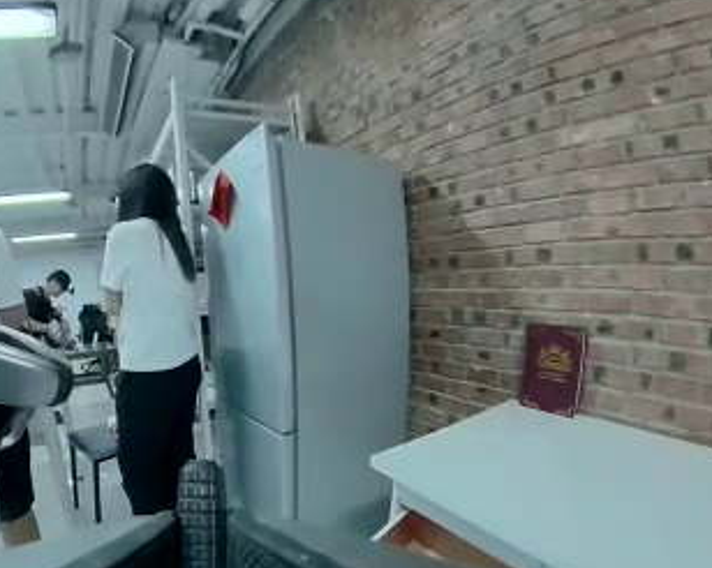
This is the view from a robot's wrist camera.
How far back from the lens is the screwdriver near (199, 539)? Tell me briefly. The scene depth at the screwdriver near (199, 539) is 3.3 inches.
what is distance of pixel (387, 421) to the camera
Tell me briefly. Pixel (387, 421) lies at roughly 47.4 inches from the camera.
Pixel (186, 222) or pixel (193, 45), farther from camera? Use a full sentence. Between pixel (186, 222) and pixel (193, 45), the object deeper in the scene is pixel (193, 45).
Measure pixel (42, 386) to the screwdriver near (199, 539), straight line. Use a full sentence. Between pixel (42, 386) and the screwdriver near (199, 539), the distance is 4.7 inches.
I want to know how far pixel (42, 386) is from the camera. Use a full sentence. In this image, the depth of pixel (42, 386) is roughly 4.7 inches.
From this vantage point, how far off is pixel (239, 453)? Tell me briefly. The camera sees pixel (239, 453) at a depth of 43.3 inches.
